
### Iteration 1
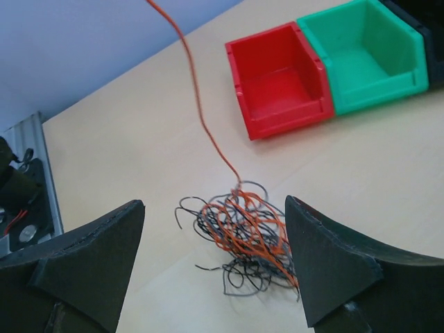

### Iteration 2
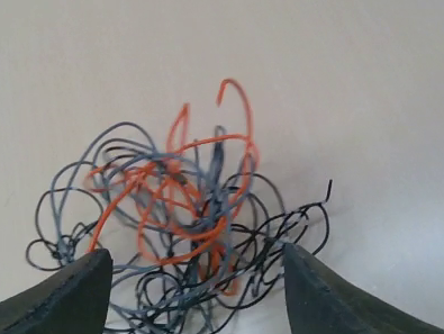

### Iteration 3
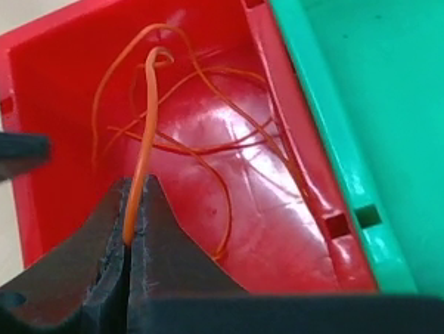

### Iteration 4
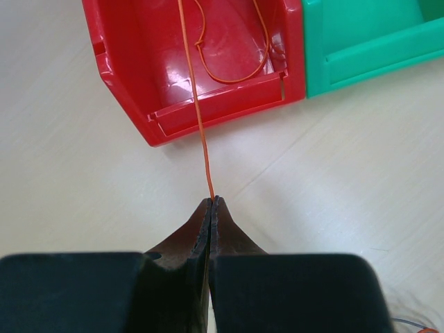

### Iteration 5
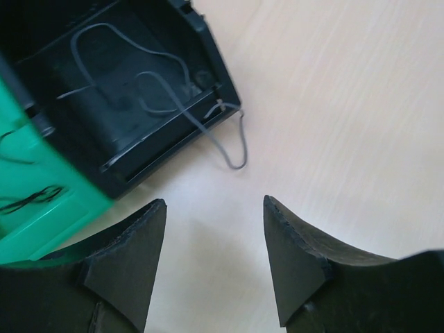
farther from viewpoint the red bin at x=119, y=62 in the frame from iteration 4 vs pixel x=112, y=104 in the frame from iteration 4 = pixel x=112, y=104 in the frame from iteration 4
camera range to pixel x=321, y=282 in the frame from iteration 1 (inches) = 4
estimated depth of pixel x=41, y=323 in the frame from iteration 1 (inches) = 3
